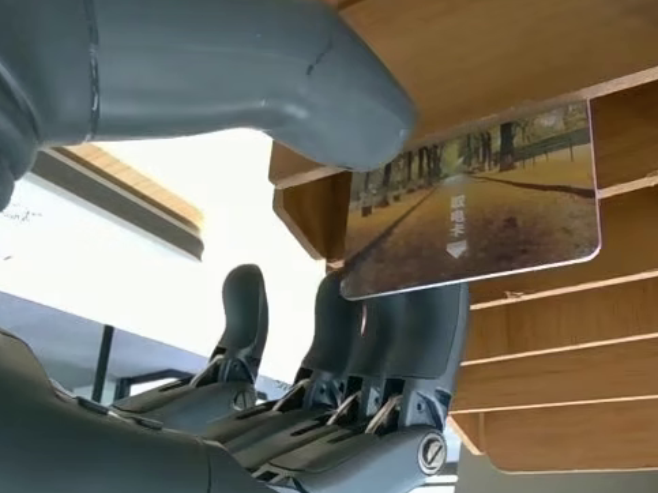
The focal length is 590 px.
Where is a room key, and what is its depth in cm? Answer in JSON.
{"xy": [473, 198], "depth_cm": 12.6}
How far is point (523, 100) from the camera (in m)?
0.12
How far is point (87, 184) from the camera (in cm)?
29.1
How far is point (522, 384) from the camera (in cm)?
20.8
